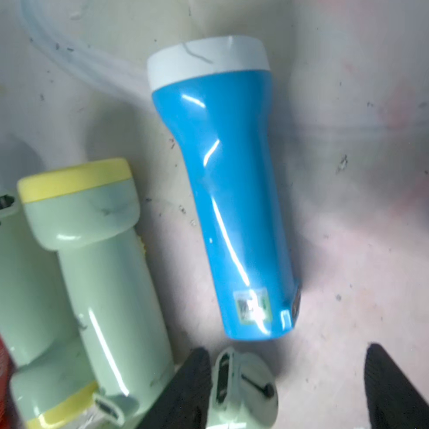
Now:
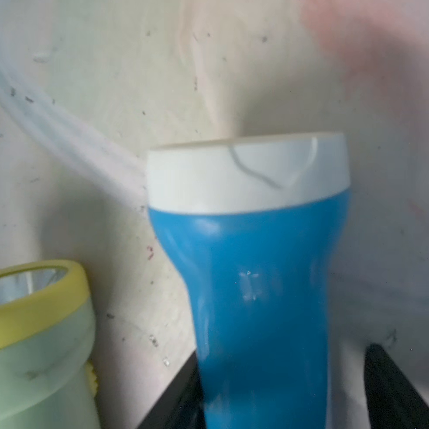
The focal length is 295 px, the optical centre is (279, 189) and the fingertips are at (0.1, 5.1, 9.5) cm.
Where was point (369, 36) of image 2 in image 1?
out of view
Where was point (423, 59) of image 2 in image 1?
out of view
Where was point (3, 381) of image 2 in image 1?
[88, 214]
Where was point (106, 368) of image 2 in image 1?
[150, 239]
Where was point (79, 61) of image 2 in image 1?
[104, 13]
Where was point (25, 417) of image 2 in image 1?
[105, 247]
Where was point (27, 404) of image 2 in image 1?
[105, 235]
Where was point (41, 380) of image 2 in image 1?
[112, 218]
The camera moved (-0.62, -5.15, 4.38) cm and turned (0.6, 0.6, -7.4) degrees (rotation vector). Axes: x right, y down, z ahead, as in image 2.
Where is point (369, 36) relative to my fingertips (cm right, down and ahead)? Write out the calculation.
In image 1: out of view, so can't triangulate
Estimated depth ≈ 8.8 cm
Right of the camera ≈ 2.7 cm
Down from the camera ≈ -4.3 cm
Offset = (right, down, depth) − fingertips = (2.7, -4.3, 8.8) − (0.1, 5.1, 9.5) = (2.6, -9.4, -0.7) cm
Between the fingers? no
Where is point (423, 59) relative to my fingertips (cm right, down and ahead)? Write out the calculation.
In image 1: out of view, so can't triangulate
Estimated depth ≈ 8.5 cm
Right of the camera ≈ 4.2 cm
Down from the camera ≈ -3.5 cm
Offset = (right, down, depth) − fingertips = (4.2, -3.5, 8.5) − (0.1, 5.1, 9.5) = (4.1, -8.6, -1.0) cm
Between the fingers? no
